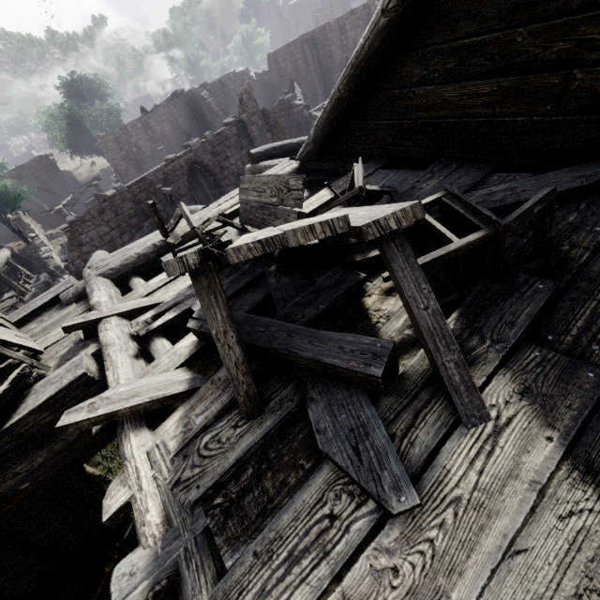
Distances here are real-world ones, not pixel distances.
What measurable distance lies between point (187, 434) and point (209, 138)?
17.6m

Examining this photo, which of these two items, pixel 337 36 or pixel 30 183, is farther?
pixel 30 183

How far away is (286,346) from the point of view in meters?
2.09

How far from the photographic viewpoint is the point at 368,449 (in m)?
1.58

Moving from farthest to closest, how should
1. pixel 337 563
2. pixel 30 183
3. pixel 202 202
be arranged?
pixel 30 183
pixel 202 202
pixel 337 563

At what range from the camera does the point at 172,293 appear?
414cm

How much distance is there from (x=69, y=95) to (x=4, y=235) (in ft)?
91.6

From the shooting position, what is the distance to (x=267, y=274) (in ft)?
10.8

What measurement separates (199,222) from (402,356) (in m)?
3.05

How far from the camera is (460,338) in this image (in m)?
1.83

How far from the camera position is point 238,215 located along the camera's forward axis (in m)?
5.38

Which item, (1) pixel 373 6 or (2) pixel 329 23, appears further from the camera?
(2) pixel 329 23

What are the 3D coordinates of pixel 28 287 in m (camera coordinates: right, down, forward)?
(-18.52, -0.86, 20.47)

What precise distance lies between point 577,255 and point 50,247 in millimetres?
30565

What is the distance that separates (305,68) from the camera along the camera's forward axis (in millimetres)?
30594

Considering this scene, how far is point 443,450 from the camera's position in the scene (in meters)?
1.48

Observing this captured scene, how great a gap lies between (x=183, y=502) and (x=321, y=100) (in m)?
36.4

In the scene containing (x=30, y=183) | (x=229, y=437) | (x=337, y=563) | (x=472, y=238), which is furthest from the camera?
(x=30, y=183)

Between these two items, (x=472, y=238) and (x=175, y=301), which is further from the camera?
(x=175, y=301)

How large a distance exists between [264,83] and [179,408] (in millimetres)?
43190

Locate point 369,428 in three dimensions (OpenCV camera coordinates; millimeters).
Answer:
(385, 710, 1652)

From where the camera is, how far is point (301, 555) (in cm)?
141

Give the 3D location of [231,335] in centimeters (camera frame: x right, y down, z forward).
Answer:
(-43, 22, 189)
